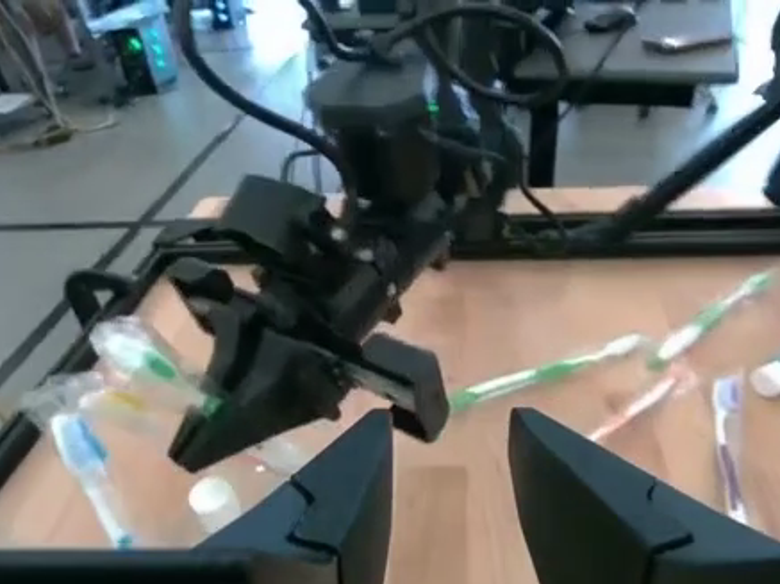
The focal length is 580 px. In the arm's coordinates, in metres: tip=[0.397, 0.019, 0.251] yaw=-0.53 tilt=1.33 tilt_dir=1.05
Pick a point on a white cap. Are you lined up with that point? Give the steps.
White cap: pixel (213, 499)
Going straight down, the gripper lands: below the picture
Error right in the picture ≈ -0.113 m
Error up in the picture ≈ 0.116 m
Picture right, in the arm's axes = (cos(yaw), sin(yaw)) = (cos(-0.53), sin(-0.53)) = (0.863, -0.506)
Picture up, in the arm's axes = (-sin(yaw), cos(yaw)) = (0.506, 0.863)
Move = error right × picture right + error up × picture up = -0.113 × (0.863, -0.506) + 0.116 × (0.506, 0.863) = (-0.039, 0.157) m
Goal = tip + move = (0.397, 0.019) + (-0.039, 0.157) = (0.358, 0.176) m
Distance to move = √((-0.039)² + 0.157²) = 0.162 m
Lined up (within 0.02 m)? 0.162 ≥ 0.02, so no
